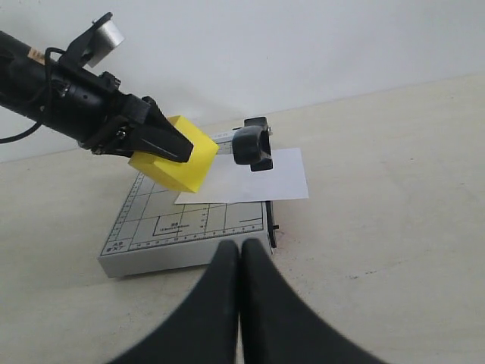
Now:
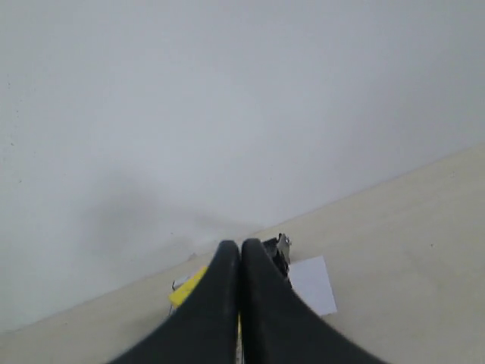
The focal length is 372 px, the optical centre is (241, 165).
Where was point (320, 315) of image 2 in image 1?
[289, 200]
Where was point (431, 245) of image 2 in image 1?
[412, 156]
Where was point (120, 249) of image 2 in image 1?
hidden
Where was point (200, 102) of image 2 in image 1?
out of view
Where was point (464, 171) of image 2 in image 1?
[463, 93]
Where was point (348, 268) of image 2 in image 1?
[325, 163]
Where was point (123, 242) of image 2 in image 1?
hidden
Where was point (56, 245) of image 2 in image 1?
hidden
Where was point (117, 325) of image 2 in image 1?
[83, 178]
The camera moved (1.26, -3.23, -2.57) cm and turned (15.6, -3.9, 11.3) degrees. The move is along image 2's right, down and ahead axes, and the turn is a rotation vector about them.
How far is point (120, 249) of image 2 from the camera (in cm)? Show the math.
Match in image 1: hidden, so can't triangulate
Depth ≈ 73.8 cm
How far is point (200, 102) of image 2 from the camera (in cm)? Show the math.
Match in image 1: out of view, so can't triangulate
Depth ≈ 63.8 cm
